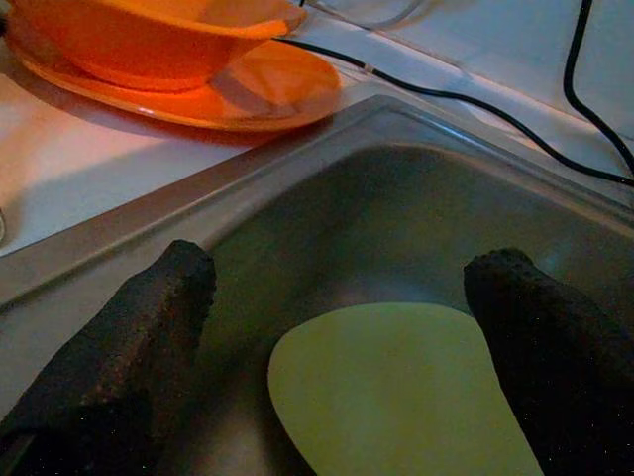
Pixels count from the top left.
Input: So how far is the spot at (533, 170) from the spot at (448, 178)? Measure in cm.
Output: About 7.7 cm apart.
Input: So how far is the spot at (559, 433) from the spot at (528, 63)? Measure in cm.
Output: About 38.9 cm apart.
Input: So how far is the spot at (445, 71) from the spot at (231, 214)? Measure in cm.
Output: About 31.6 cm apart.
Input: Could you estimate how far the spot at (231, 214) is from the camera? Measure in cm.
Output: Somewhere near 18.5 cm.
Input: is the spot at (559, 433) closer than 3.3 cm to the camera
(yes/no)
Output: No.
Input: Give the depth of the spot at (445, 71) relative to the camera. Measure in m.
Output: It's about 0.398 m away.
